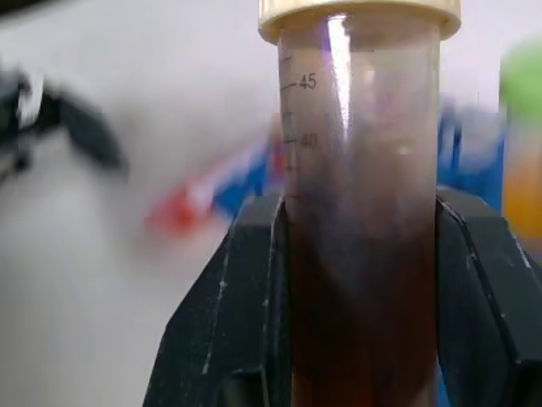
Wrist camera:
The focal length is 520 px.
1. Is the spot at pixel (275, 319) nearer to the point the photo was taken from than the spot at pixel (136, 210)?
yep
2. Range to the spot at pixel (207, 287) (centimetres)? Just the number.
7
3. How far does the camera sit from the spot at pixel (343, 111) (centimetres)? Just the number.
8
4. Find the distance between the spot at pixel (343, 111) and the spot at pixel (303, 288). In centimetres, please. Just the number.
3
